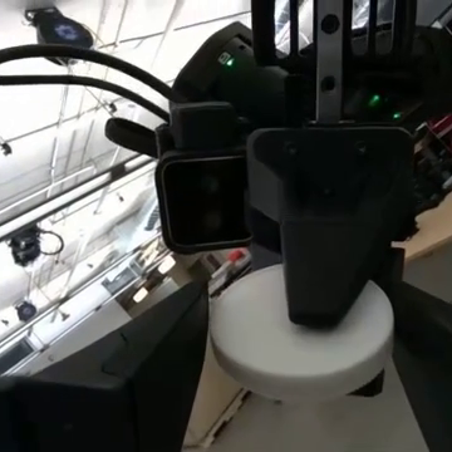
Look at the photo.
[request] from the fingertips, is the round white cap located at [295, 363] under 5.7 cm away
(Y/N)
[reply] Y
